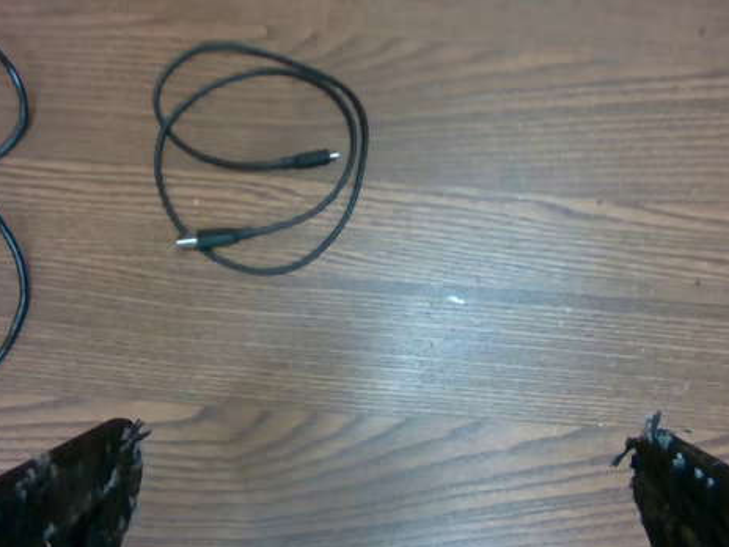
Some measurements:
Where along the depth axis is pixel (330, 200), counting from the camera?
36.4 cm
Need depth of pixel (27, 313) from the camera.
35.0 cm
Camera distance of pixel (36, 440)?
33.4 cm
49 cm — is pixel (646, 167) closer than that to the camera? (yes/no)
yes
What's the spatial distance between pixel (27, 313) and pixel (409, 18)?
34.7 cm
What's the depth to pixel (409, 18)?
39.7 cm
Can you estimate how far pixel (161, 267) is from pixel (330, 200)?
12.5 cm
From where this photo was taken, how far away is pixel (360, 500)?
32.9 cm
